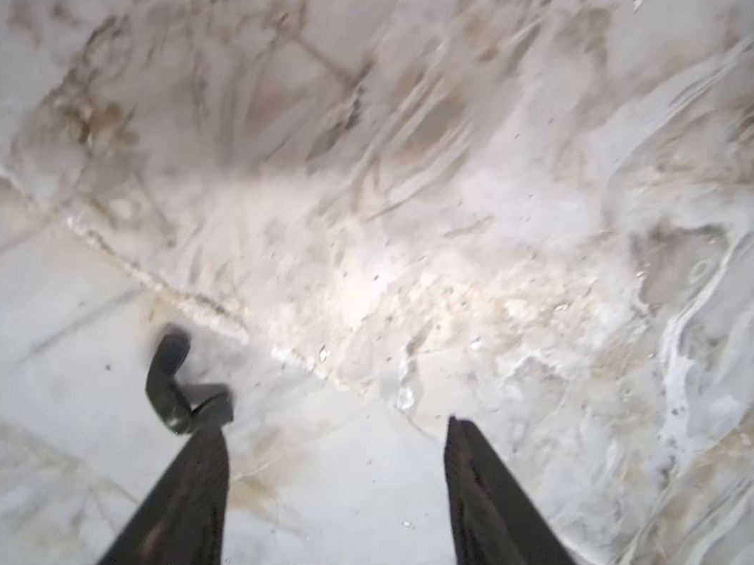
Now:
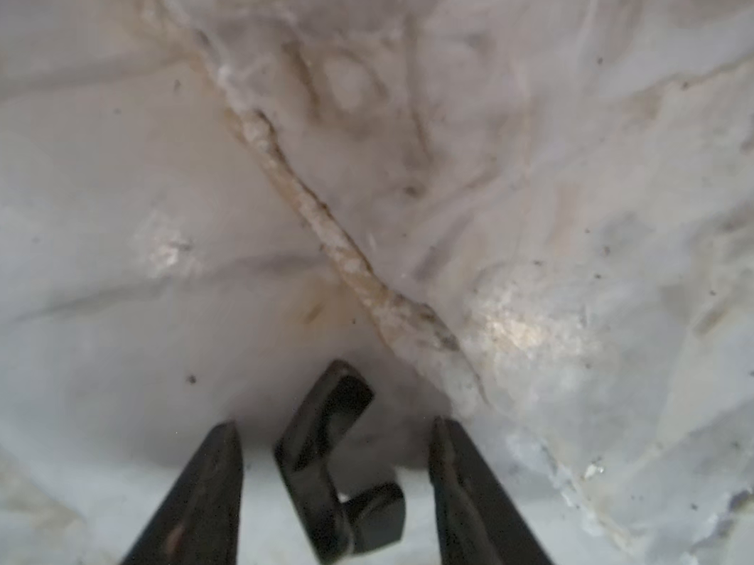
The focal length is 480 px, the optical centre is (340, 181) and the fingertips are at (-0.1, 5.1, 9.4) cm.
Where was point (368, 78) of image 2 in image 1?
[130, 202]
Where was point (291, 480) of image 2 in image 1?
[160, 400]
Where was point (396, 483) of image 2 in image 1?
[226, 390]
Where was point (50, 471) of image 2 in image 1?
[58, 439]
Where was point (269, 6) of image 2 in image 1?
[78, 188]
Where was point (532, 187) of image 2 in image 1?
[222, 224]
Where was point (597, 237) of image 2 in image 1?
[263, 236]
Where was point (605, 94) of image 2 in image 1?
[233, 174]
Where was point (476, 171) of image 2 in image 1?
[194, 226]
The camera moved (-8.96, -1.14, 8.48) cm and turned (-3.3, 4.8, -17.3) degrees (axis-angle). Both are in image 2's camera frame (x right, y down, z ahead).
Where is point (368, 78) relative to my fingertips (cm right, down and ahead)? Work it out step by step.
Match in image 1: (130, 202)
Lens distortion: small
Without the rotation = (130, 202) rotated by (3.3, -4.8, 17.3) degrees = (88, 103)
Disparity in x = 88 - 368 = -280 px
Pixels from centre = 88 - 340 = -252 px
Depth = (focal length × move right - pixels from centre × move ahead) / disparity = (480 × (-8.96) - (-252) × 8.48) / (-280) = (-4300.8 - (-2136.96)) / (-280) = -2163.84 / (-280) = 7.7 cm
Right of the camera ≈ 0.5 cm
Down from the camera ≈ -1.5 cm
From the fingertips = (right, down, depth) - fingertips = (0.5, -1.5, 7.7) - (-0.1, 5.1, 9.4) = (0.6, -6.6, -1.7) cm
Between the fingers? no
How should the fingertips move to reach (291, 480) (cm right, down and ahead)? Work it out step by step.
Match in image 1: (160, 400)
Lens distortion: small
Without the rotation = (160, 400) rotated by (3.3, -4.8, 17.3) degrees = (63, 306)
Disparity in x = 63 - 291 = -228 px
Pixels from centre = 63 - 340 = -277 px
Depth = (focal length × move right - pixels from centre × move ahead) / disparity = (480 × (-8.96) - (-277) × 8.48) / (-228) = (-4300.8 - (-2348.96)) / (-228) = -1951.84 / (-228) = 8.6 cm
Right of the camera ≈ -0.9 cm
Down from the camera ≈ 4.9 cm
From the fingertips = (right, down, depth) - fingertips = (-0.9, 4.9, 8.6) - (-0.1, 5.1, 9.4) = (-0.8, -0.2, -0.8) cm
Between the fingers? yes
